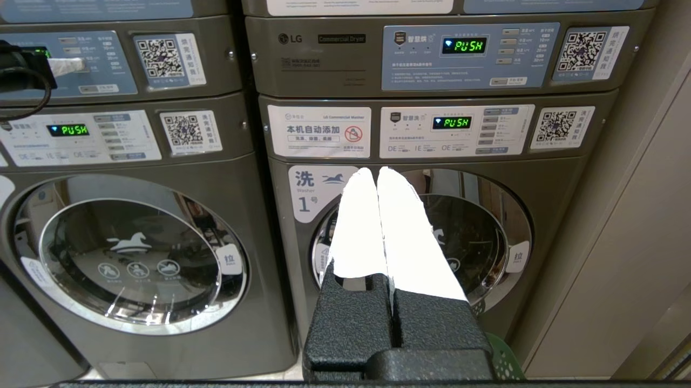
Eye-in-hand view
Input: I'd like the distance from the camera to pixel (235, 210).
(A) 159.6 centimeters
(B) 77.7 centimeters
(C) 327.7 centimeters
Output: B
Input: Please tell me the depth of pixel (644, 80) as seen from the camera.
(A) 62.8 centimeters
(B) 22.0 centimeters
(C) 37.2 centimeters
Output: A
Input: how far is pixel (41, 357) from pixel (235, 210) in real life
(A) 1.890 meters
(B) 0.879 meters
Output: B
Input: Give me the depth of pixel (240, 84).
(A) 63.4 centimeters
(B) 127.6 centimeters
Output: A
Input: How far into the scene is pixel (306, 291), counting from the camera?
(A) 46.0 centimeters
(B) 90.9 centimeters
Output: B
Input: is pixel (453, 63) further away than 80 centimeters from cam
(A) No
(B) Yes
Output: A
